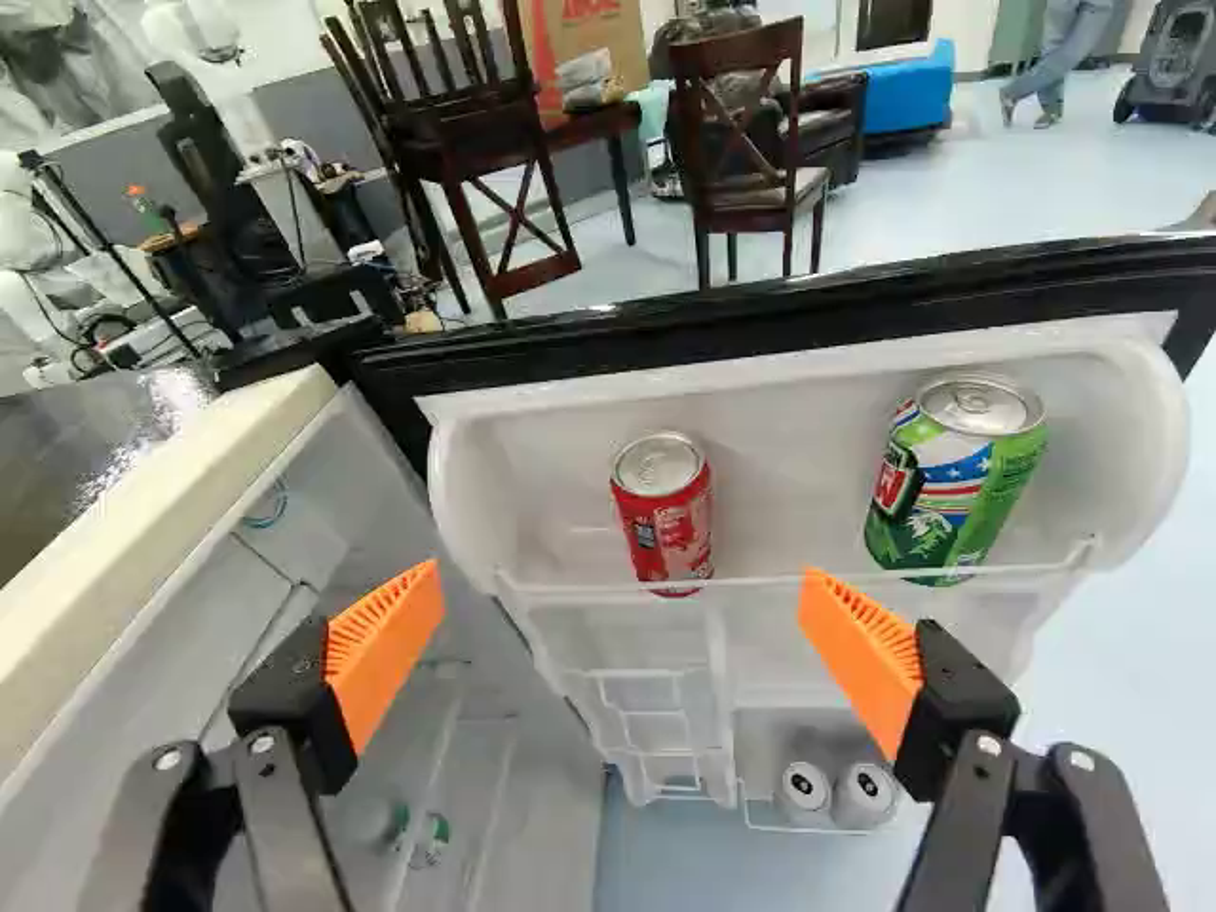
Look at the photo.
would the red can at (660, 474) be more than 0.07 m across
No

